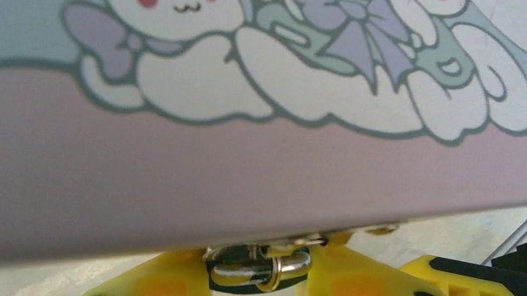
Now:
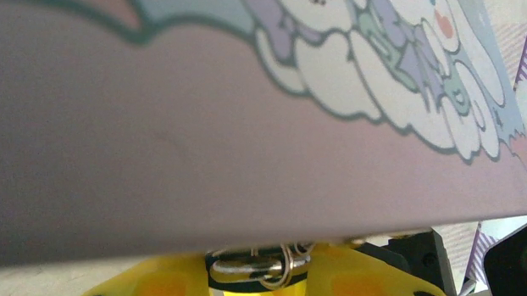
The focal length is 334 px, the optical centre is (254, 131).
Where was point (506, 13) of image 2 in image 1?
out of view
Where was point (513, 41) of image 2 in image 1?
out of view
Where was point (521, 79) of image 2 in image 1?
out of view
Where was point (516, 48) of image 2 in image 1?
out of view
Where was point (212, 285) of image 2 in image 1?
on the gripper
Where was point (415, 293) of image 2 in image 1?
on the gripper
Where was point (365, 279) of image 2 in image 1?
on the gripper
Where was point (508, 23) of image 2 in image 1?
out of view
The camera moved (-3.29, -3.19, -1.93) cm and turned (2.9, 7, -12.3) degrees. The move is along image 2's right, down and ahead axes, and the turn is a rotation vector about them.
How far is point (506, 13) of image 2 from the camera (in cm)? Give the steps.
Same point in image 1: out of view, so can't triangulate
Depth by eye ~ 38.7 cm
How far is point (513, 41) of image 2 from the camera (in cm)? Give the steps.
Same point in image 1: out of view, so can't triangulate
Depth by eye ~ 42.7 cm
